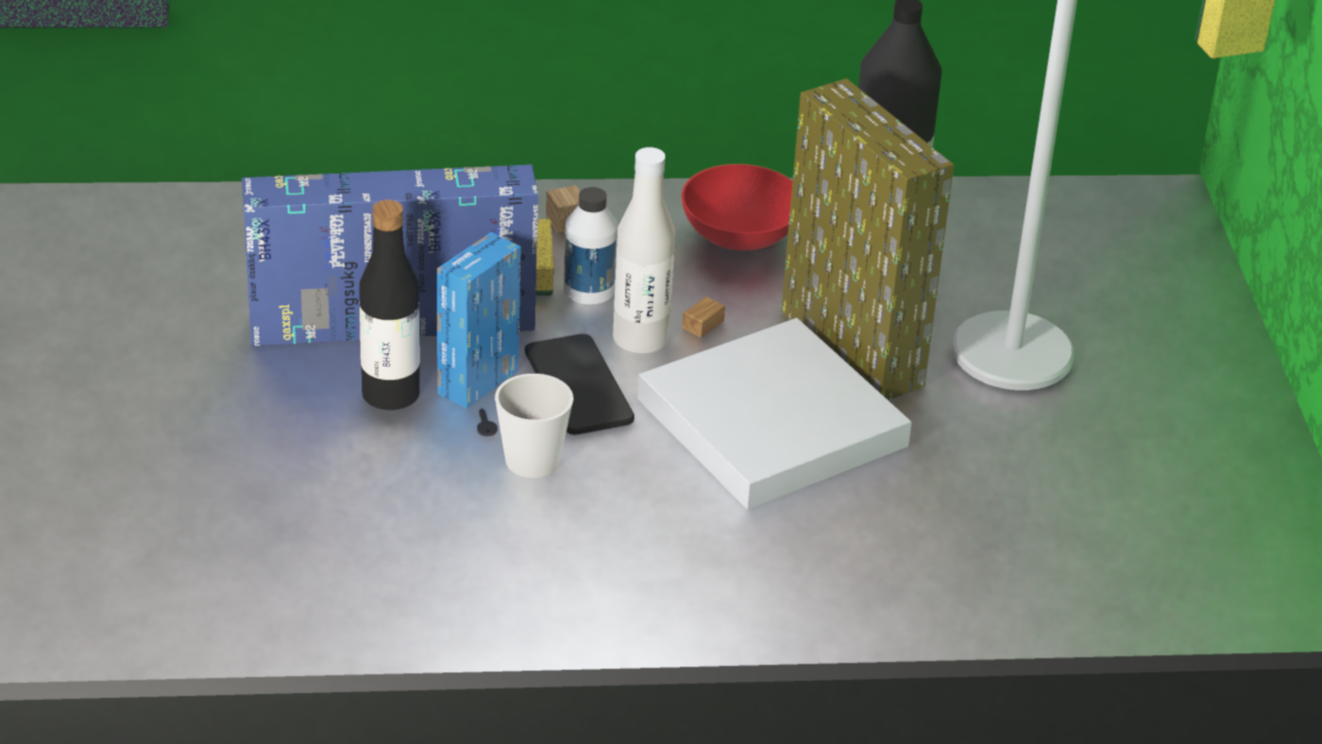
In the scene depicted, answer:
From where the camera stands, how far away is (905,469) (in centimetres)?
280.6

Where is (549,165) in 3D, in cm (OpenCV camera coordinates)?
(-18.3, -33.8, 451.8)

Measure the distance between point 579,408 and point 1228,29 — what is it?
0.764 meters

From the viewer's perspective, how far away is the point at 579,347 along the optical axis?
2929 mm

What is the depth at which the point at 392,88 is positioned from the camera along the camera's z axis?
468.3 centimetres

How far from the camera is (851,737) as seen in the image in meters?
2.329

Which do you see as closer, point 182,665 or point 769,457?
point 182,665

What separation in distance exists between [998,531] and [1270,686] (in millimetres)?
456

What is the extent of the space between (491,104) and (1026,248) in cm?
193.2

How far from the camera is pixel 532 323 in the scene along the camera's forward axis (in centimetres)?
295.6

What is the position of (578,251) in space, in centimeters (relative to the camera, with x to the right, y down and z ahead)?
(-8.9, -12.9, 296.7)

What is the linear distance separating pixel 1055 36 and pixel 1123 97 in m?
2.093

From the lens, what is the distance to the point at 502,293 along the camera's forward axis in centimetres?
281.7

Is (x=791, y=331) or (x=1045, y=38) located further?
(x=1045, y=38)

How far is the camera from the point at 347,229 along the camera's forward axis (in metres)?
2.846

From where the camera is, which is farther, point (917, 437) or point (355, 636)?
point (917, 437)

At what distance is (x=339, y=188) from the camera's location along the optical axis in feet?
9.339
